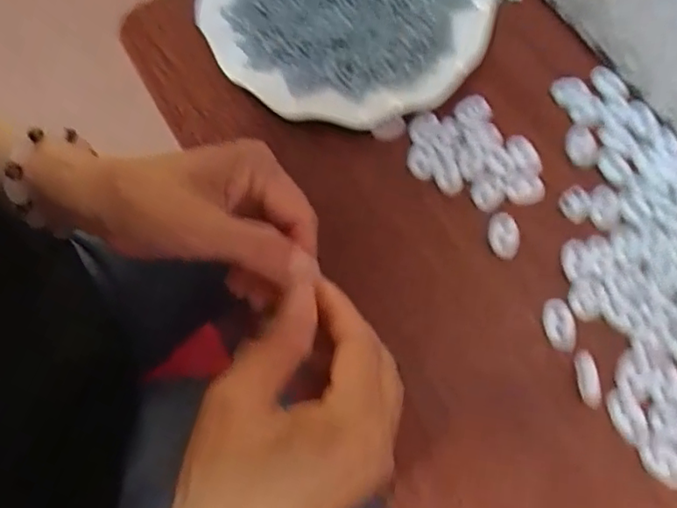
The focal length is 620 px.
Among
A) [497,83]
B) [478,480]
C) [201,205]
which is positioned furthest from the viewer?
[497,83]

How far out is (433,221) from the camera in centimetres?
37.2

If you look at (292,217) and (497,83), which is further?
(497,83)

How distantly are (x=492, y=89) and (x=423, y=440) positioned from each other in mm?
227

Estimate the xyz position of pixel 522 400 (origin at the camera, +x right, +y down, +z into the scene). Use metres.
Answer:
(0.099, 0.079, 0.339)

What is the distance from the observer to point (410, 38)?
40.3 centimetres

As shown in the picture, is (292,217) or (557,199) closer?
(292,217)

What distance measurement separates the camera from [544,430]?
1.086 feet

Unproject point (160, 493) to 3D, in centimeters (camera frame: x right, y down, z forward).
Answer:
(-12.9, 17.4, 45.5)

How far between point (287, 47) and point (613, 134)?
0.216 metres

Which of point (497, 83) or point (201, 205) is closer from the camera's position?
point (201, 205)

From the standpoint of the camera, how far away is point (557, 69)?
16.06 inches

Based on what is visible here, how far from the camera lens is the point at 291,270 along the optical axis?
0.922 feet

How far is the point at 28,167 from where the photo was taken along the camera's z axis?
302mm

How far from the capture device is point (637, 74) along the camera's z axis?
0.384 m

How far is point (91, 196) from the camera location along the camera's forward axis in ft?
0.940

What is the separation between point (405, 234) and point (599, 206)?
116 millimetres

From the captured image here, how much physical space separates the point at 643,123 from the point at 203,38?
288 millimetres

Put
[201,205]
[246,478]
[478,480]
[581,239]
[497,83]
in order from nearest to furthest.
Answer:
[246,478] → [201,205] → [478,480] → [581,239] → [497,83]

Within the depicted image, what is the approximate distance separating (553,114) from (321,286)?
0.214 meters

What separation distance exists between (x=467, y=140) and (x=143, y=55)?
0.231 m

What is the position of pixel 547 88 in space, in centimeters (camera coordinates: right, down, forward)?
(13.8, -11.0, 40.4)

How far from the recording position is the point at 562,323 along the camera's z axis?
343mm
